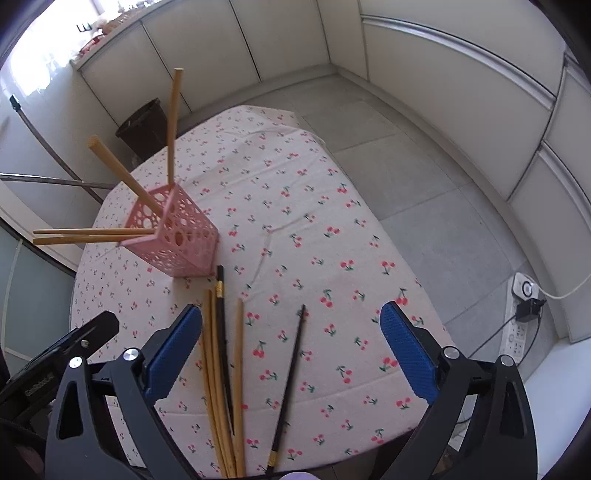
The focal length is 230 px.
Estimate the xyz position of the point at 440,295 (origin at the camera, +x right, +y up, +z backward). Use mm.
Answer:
(329, -113, -418)

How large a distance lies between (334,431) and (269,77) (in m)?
1.349

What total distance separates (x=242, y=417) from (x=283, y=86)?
1.360 meters

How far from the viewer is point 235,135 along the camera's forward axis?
402 mm

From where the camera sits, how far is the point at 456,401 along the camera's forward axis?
1.59 inches

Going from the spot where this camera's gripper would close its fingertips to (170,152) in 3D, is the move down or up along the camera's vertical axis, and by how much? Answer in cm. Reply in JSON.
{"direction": "up", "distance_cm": 12.3}

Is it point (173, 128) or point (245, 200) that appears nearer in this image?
point (173, 128)

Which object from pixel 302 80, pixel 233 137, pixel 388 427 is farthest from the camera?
pixel 302 80

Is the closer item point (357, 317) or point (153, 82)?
point (357, 317)

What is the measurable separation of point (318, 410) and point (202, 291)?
0.189 metres

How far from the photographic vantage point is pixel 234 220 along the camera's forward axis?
0.993 feet

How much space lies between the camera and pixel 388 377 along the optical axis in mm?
170

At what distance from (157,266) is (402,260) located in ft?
0.937

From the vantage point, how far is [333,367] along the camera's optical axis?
18.9 centimetres

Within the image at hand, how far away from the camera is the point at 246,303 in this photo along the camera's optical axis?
242mm

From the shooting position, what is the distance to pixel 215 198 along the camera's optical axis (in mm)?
335

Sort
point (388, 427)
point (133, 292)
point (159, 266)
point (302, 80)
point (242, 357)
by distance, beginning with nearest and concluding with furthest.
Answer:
point (388, 427) → point (242, 357) → point (159, 266) → point (133, 292) → point (302, 80)

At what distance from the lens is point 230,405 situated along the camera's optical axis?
187mm

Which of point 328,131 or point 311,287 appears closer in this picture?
point 311,287

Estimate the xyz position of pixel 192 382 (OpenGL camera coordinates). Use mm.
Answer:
(-114, -159, -208)

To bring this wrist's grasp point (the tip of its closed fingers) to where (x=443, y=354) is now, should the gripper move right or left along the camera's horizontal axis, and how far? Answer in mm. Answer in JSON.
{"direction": "right", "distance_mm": 54}

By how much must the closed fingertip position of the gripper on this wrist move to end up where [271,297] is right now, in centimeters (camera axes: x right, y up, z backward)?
(-2.2, -2.1, -10.9)

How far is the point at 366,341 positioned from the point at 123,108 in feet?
4.526

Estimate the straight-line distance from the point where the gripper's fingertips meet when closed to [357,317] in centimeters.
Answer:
10.5

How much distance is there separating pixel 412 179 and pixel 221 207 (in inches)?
21.19

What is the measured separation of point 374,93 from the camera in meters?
0.825

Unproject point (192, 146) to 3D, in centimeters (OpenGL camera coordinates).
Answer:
(-21.4, 21.2, -43.1)
